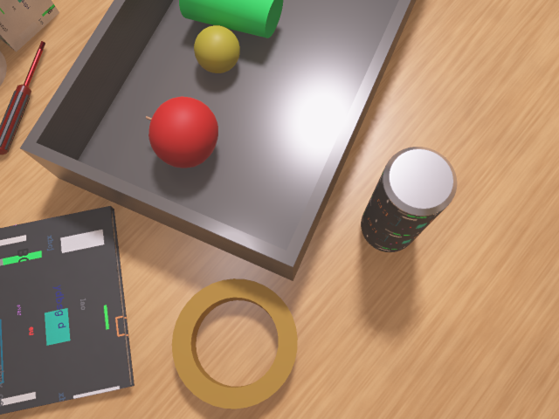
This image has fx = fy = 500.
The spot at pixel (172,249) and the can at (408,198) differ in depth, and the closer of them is the can at (408,198).
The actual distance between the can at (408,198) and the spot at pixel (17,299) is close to 14.2 inches.
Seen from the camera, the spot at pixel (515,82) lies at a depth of 20.8 inches.
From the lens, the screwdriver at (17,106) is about 20.5 inches away.
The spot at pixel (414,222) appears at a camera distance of 14.6 inches.
